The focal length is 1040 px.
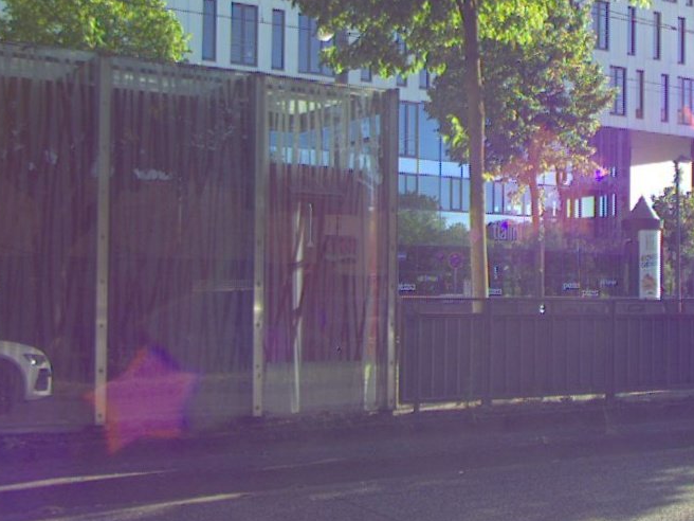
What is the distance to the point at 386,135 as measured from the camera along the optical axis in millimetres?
8646

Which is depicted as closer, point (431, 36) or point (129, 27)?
point (431, 36)

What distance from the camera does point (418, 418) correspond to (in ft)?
28.2

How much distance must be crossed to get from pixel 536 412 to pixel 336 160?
2.79 m

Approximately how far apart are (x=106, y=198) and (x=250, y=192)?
42.3 inches

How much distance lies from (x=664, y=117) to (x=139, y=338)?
189ft

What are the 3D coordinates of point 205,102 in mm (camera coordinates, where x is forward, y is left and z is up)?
(8010, 1072, 1155)

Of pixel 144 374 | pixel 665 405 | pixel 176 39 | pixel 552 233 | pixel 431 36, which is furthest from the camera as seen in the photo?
pixel 552 233

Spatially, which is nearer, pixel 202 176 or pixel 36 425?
pixel 36 425

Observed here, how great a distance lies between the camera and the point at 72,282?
7.51 meters

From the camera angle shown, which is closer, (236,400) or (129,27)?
(236,400)

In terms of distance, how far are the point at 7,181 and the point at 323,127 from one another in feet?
8.05

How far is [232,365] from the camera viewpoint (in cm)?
811

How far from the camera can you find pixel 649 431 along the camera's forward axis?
9.13m

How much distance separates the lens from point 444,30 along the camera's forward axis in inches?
428

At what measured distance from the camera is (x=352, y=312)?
8.65 meters

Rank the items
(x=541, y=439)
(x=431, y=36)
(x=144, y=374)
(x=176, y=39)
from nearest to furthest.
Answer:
1. (x=144, y=374)
2. (x=541, y=439)
3. (x=431, y=36)
4. (x=176, y=39)

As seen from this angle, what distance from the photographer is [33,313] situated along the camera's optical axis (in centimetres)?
742

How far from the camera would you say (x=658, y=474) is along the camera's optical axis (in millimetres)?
7780

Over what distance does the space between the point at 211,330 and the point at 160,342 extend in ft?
1.33

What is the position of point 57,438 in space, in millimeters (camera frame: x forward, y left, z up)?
(7288, 1991, -1183)

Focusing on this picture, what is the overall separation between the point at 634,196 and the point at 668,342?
3316cm

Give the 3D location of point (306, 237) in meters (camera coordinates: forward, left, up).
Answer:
(8.48, 0.33, 0.18)
